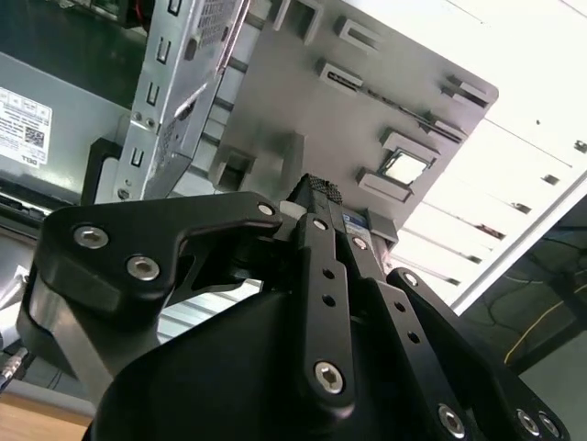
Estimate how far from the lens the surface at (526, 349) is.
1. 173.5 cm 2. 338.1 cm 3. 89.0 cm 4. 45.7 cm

1

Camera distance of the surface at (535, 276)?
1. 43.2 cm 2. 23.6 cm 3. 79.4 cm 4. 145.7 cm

4

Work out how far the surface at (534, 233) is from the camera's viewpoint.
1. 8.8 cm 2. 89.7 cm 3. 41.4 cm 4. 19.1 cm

3

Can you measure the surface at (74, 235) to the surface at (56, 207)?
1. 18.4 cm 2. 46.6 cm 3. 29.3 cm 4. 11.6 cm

1

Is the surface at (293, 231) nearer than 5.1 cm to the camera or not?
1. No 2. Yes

1

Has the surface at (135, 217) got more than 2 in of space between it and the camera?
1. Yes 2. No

1

